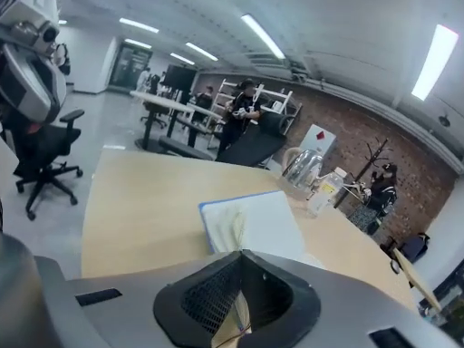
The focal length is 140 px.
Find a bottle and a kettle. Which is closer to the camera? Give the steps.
Bottle: pixel (330, 186), depth ≈ 40.9 cm
Kettle: pixel (300, 176), depth ≈ 54.1 cm
Compare the depths: 40.9 < 54.1
Closer: bottle
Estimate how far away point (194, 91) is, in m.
4.888
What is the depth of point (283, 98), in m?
2.881
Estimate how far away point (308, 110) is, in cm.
303.0
